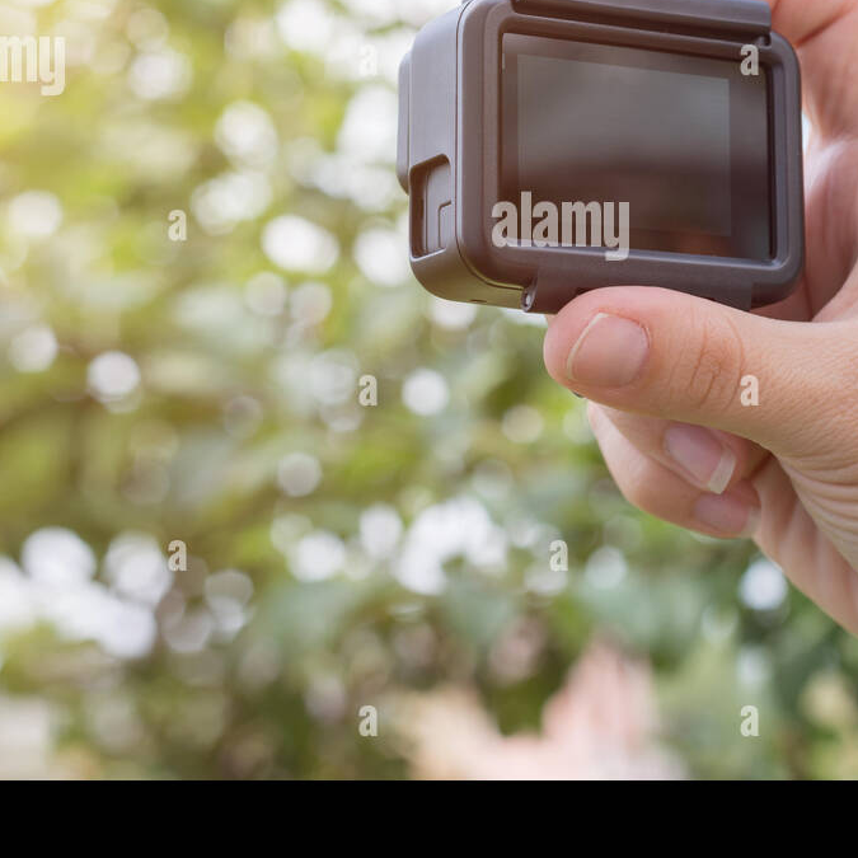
farther from camera (the point at (155, 337) vs the point at (530, 90)): The point at (155, 337).
the action camera located at (600, 144) ↔ the camera screen located at (633, 149) distance: 0.7 centimeters.
far object the action camera located at (600, 144) vs the point at (92, 169): The point at (92, 169).
distance camera to the camera screen located at (633, 149): 30.1 centimeters.
sensor-to-point at (486, 256) distance: 27.9 centimeters.
dist the point at (155, 337) to the point at (530, 90): 19.1 centimeters.
